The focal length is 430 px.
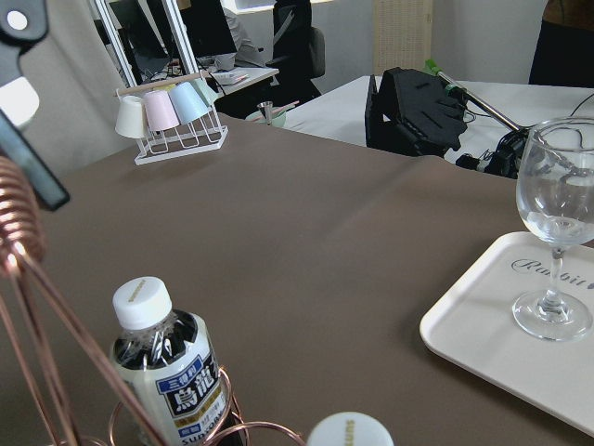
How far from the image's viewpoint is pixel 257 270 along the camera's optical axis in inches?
23.77

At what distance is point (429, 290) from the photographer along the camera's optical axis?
1.637 feet

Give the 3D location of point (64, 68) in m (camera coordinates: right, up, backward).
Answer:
(-0.876, 0.575, -1.606)

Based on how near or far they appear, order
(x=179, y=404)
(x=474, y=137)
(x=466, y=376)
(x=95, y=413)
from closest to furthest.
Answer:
(x=179, y=404) < (x=466, y=376) < (x=95, y=413) < (x=474, y=137)

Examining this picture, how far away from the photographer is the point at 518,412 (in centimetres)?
35.8

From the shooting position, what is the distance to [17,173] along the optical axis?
4.30 inches

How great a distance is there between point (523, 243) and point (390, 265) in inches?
6.40

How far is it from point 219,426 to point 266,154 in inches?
29.03

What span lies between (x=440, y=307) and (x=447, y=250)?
0.11m

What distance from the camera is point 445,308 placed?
465 millimetres

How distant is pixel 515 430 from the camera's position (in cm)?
34.6

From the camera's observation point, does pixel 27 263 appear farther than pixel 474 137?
No

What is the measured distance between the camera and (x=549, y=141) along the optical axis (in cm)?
35.3

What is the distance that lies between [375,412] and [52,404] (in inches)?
13.93

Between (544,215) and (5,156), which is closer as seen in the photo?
(5,156)

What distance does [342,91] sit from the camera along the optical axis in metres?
1.60

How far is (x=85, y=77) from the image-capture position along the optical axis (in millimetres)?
1652

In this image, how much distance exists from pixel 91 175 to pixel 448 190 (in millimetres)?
891

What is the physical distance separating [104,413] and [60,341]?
0.547ft

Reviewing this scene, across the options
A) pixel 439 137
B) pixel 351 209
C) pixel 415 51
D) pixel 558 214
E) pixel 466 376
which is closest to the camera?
pixel 558 214

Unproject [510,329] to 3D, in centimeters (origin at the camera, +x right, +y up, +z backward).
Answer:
(21.1, -10.7, -42.6)

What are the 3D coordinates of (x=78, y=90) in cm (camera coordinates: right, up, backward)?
(-84.9, 50.6, -165.6)

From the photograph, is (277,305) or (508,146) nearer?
(277,305)
